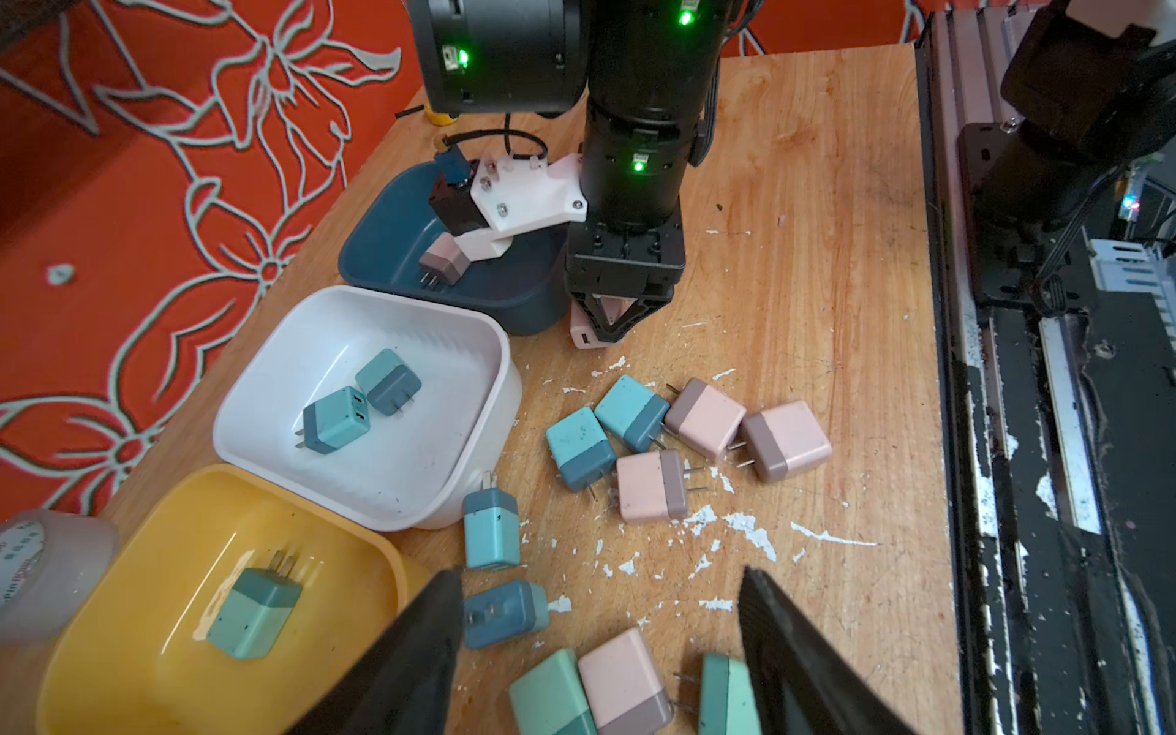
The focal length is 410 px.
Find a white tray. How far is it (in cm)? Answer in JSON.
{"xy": [398, 481], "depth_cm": 34.9}
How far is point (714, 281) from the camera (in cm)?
37.9
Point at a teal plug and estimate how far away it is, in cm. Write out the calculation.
Pixel: (263, 595)
Opposite edges: (230, 589), (287, 619)
Size in the image = sqrt((287 - 230)**2 + (619 - 589)**2) = 64 px
Real size ~ 4.5 cm
Distance from the camera = focal length * real size / size in the image = 410 * 4.5 / 64 = 28.8 cm
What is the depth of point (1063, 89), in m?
0.263
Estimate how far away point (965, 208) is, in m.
0.361
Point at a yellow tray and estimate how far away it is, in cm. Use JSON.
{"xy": [136, 675], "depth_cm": 30.2}
